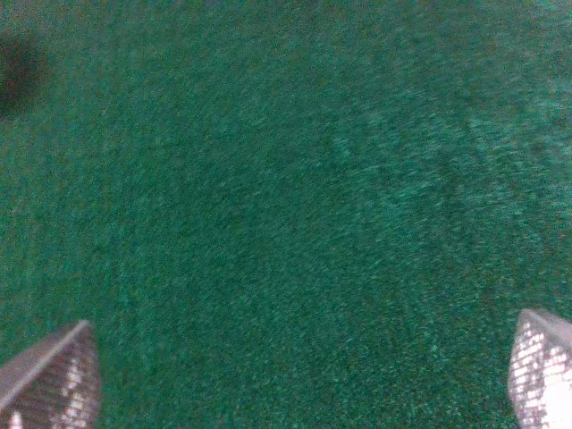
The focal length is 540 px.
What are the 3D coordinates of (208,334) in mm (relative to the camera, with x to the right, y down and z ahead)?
(-53, 82, 380)

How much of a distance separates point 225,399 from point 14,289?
0.180m

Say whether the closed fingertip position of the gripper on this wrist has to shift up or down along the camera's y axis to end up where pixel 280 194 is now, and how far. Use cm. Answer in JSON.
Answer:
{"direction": "up", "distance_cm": 4.9}

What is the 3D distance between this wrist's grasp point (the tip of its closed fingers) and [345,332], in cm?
26.2

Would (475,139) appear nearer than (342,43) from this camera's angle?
Yes

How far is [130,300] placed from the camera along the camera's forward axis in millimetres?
394

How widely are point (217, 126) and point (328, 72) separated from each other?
0.342 feet

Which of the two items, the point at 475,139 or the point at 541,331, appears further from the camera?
the point at 475,139

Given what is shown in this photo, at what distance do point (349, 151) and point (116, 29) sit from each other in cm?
24.3

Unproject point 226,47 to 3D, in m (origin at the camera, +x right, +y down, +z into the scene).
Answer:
(-0.050, -0.149, 0.474)

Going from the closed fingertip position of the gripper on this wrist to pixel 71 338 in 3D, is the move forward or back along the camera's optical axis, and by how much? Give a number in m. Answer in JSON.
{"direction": "back", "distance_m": 0.019}

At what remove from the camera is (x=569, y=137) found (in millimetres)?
419

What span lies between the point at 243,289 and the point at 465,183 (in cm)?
18.5

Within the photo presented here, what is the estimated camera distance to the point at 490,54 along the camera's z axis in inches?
17.80

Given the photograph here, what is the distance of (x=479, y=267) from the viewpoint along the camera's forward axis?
1.262 feet

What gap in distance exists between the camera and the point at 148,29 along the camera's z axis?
0.488 meters

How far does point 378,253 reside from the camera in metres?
0.394

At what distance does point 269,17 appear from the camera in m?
0.483

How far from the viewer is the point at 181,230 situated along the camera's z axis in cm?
41.3

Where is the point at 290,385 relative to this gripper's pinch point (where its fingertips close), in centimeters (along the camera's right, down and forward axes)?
(0.0, 8.2, 24.3)

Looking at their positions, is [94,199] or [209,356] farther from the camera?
[94,199]

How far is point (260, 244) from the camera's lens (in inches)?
15.89

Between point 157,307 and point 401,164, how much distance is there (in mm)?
214

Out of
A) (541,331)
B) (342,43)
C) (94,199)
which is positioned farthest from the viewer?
(342,43)

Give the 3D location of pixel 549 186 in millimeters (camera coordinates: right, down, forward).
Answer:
(197, -24, 405)

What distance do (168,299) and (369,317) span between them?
145mm

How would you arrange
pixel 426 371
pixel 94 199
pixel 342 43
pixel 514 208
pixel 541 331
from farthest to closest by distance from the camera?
pixel 342 43 > pixel 94 199 > pixel 514 208 > pixel 426 371 > pixel 541 331
